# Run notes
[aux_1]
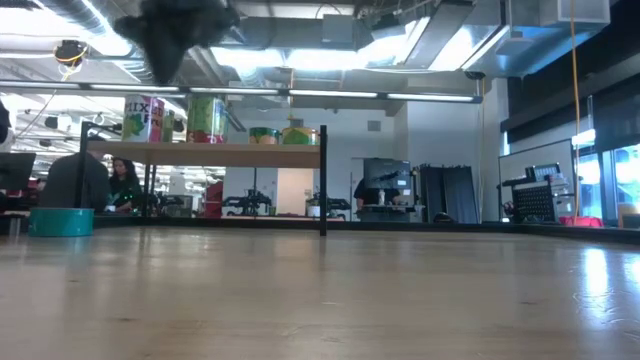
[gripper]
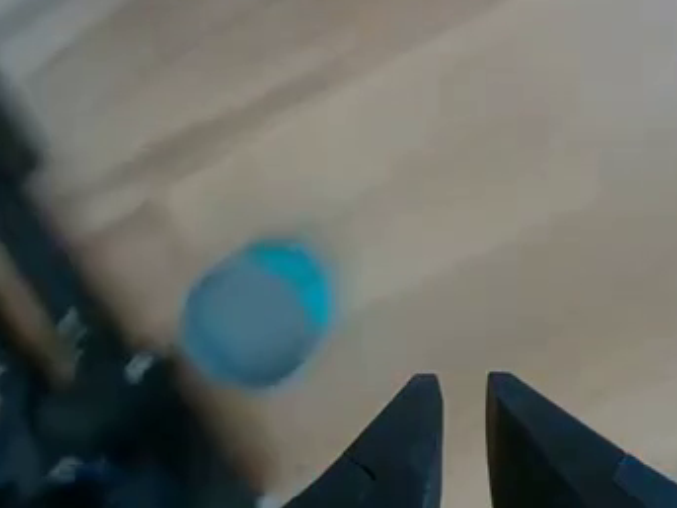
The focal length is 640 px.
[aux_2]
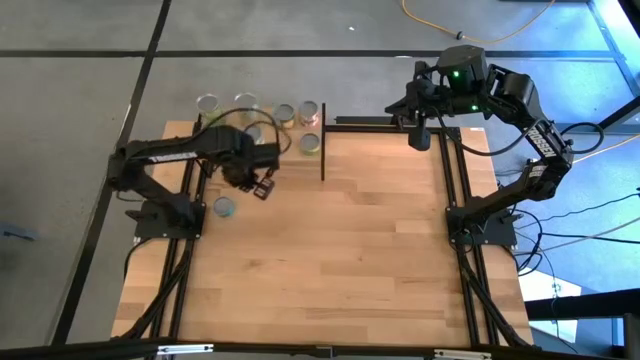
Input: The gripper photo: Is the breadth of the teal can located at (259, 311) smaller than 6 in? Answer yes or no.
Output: Yes
